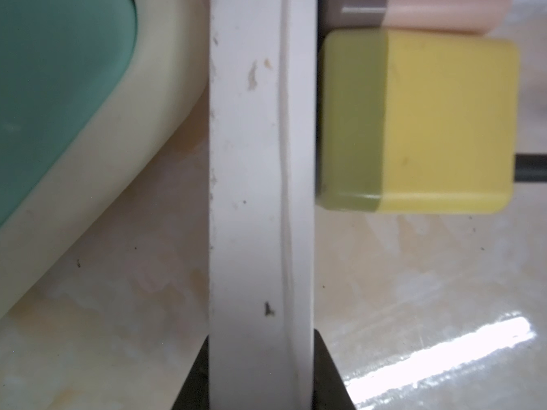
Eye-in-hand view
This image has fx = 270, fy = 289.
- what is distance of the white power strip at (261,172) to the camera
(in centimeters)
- 5.9 centimeters
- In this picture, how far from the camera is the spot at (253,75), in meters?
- 0.059 meters
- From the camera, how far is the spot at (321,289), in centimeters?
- 11.0 centimeters
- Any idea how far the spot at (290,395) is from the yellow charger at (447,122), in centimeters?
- 6.8 centimeters
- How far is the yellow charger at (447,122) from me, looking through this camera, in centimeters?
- 6.5 centimeters
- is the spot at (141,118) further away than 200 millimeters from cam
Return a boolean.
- false
